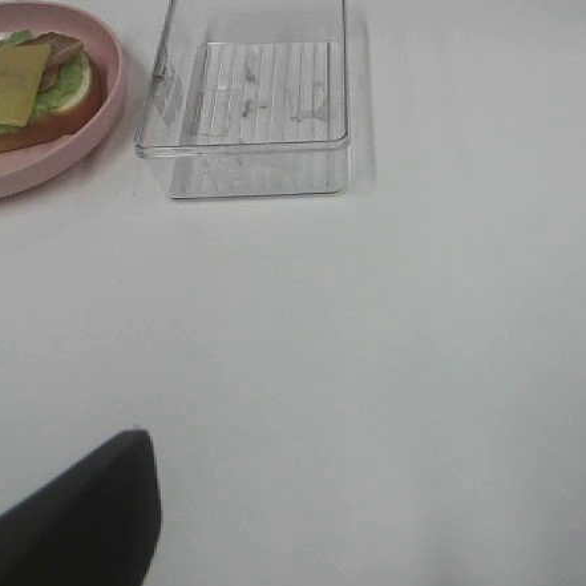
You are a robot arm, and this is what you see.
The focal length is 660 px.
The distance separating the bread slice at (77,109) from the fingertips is 17.3 inches.
